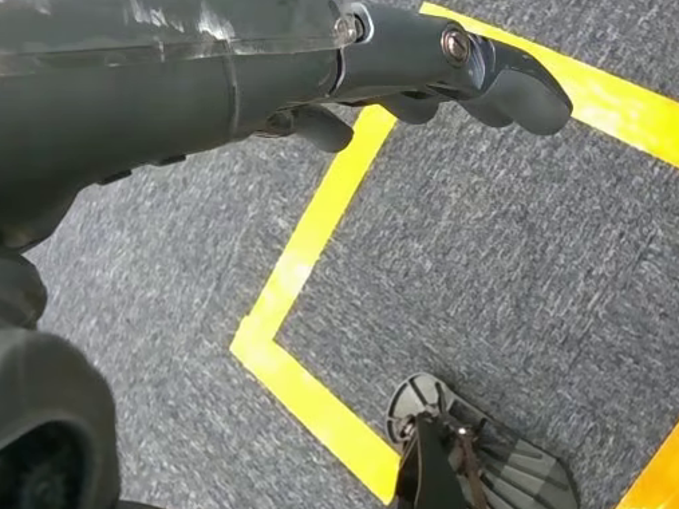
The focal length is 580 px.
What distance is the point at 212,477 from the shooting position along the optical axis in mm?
1185

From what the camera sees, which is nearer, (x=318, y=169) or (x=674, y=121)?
(x=674, y=121)

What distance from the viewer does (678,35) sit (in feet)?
2.486

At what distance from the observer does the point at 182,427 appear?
1.240m

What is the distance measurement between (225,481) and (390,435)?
40.0cm

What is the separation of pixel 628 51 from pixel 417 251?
0.438 m

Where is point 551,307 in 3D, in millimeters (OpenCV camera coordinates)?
(310, 77, 811)

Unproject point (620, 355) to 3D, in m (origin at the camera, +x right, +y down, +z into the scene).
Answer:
(0.386, 0.139, 0.745)

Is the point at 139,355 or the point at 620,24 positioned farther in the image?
the point at 139,355

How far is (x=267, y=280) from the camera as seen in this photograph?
1158mm

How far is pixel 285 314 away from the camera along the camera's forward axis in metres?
1.106

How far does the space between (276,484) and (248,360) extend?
0.239 m

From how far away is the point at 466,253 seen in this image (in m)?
0.899

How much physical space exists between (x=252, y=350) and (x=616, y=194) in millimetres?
723

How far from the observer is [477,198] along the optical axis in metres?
0.900

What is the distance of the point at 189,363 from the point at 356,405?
433 millimetres

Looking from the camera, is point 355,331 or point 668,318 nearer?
point 668,318

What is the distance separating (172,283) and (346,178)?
48.1 centimetres

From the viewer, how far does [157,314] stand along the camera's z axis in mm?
1318

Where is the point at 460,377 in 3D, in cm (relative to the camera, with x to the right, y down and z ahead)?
(18.8, 19.1, 87.8)

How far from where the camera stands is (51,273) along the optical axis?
1.535 m
